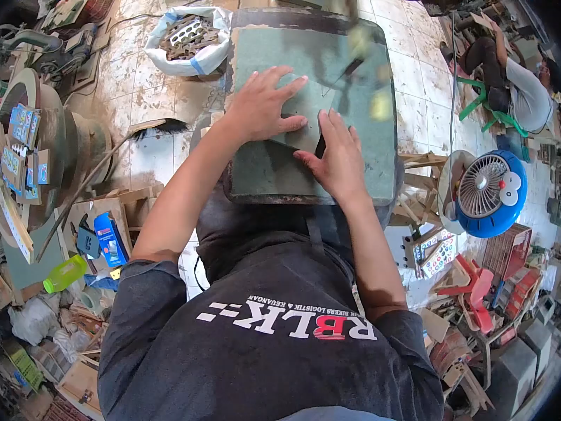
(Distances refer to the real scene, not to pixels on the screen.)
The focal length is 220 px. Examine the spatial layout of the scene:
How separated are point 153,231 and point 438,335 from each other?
1960 millimetres

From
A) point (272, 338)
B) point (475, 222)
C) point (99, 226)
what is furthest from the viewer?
point (99, 226)

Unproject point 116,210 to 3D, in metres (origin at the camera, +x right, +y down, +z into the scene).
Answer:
(-0.546, -0.002, 0.573)

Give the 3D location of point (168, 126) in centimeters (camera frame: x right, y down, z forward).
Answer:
(-58.9, -45.1, 97.3)

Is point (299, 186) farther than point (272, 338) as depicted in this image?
Yes

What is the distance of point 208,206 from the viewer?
48.8 cm

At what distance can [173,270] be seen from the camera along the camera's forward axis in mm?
278

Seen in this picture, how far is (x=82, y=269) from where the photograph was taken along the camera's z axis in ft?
1.882

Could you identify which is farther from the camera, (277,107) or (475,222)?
(475,222)

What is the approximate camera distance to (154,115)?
94.9 centimetres

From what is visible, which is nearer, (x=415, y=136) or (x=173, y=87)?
(x=173, y=87)

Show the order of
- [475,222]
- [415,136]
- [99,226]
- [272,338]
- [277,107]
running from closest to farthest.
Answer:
[272,338]
[277,107]
[475,222]
[99,226]
[415,136]

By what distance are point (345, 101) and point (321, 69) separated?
83 mm

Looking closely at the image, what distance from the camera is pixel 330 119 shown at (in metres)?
0.358

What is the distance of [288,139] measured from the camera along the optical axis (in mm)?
369

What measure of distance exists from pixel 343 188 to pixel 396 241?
870 millimetres

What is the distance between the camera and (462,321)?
1.140 meters

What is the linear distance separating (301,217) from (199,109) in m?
0.864

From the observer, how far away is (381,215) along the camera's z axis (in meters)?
0.503

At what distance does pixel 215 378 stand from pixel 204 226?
14.91 inches

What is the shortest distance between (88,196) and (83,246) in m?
0.699

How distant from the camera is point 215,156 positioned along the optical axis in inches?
11.94

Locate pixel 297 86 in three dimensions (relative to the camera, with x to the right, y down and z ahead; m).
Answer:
(0.032, -0.218, 0.336)
